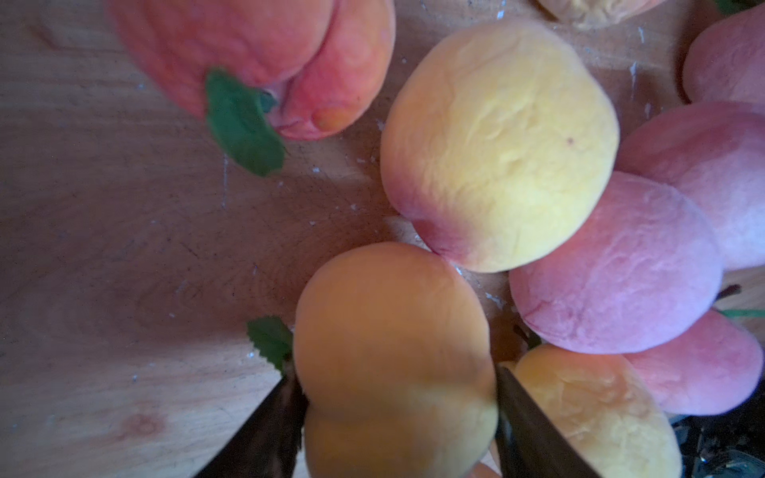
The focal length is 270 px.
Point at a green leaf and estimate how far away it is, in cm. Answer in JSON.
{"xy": [240, 105], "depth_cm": 7.0}
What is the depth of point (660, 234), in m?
0.095
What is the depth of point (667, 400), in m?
0.134
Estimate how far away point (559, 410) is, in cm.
11.4
